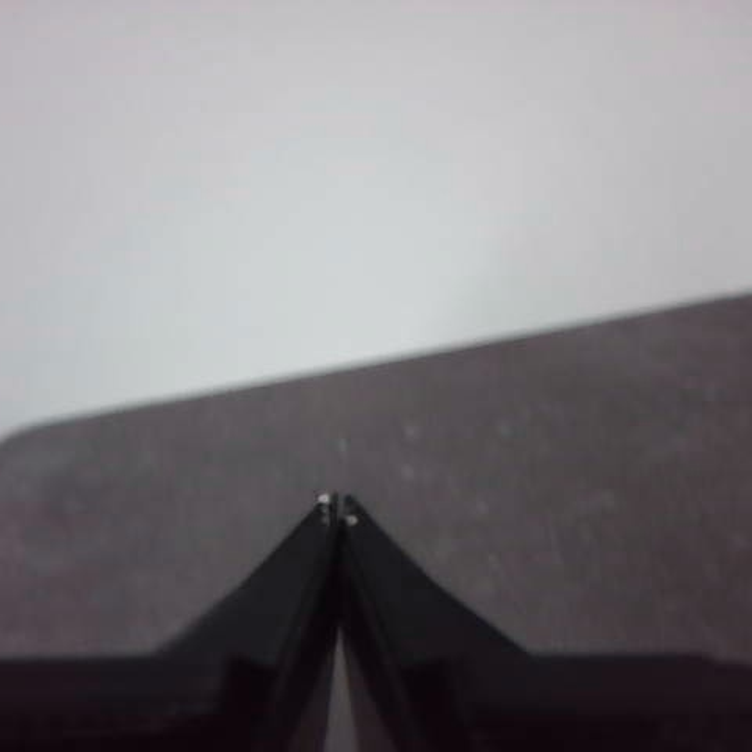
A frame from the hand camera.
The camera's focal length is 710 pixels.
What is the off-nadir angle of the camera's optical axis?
about 68°
